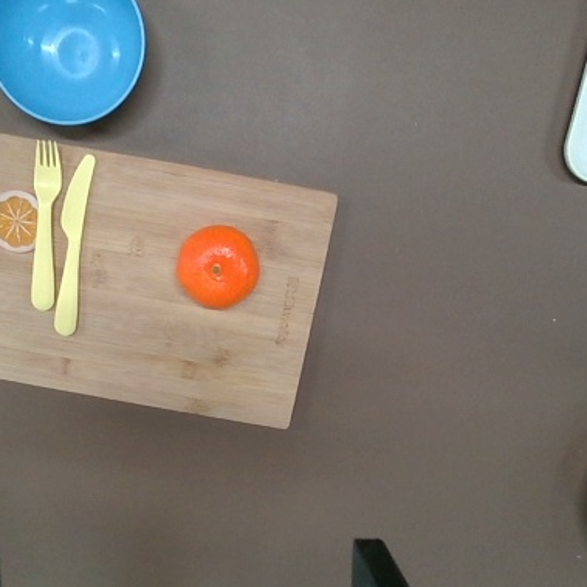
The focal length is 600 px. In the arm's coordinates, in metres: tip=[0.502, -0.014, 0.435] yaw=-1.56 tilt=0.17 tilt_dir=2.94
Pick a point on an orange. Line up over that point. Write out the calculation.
Orange: at (219, 260)
Going straight down, the gripper lands at: (218, 289)
Error right in the picture ≈ 0.001 m
Error up in the picture ≈ 0.025 m
Picture right, in the arm's axes = (cos(yaw), sin(yaw)) = (cos(-1.56), sin(-1.56)) = (0.011, -1.000)
Picture up, in the arm's axes = (-sin(yaw), cos(yaw)) = (1.000, 0.011)
Move = error right * picture right + error up * picture up = 0.001 * (0.011, -1.000) + 0.025 * (1.000, 0.011) = (0.025, -0.001) m
New position = tip + move = (0.502, -0.014) + (0.025, -0.001) = (0.527, -0.015) m
Length of the move = sqrt(0.025^2 + (-0.001)^2) = 0.025 m
Lined up to begin with (within 0.02 m)? 0.025 >= 0.02, so no
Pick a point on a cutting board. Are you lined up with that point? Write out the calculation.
Cutting board: at (146, 346)
Going straight down, the gripper lands at: (218, 289)
Error right in the picture ≈ -0.074 m
Error up in the picture ≈ -0.066 m
Picture right, in the arm's axes = (cos(yaw), sin(yaw)) = (cos(-1.56), sin(-1.56)) = (0.011, -1.000)
Picture up, in the arm's axes = (-sin(yaw), cos(yaw)) = (1.000, 0.011)
Move = error right * picture right + error up * picture up = -0.074 * (0.011, -1.000) + (-0.066) * (1.000, 0.011) = (-0.067, 0.073) m
New position = tip + move = (0.502, -0.014) + (-0.067, 0.073) = (0.435, 0.059) m
Length of the move = sqrt((-0.067)^2 + 0.073^2) = 0.099 m
Lined up (within 0.02 m)? 0.099 >= 0.02, so no
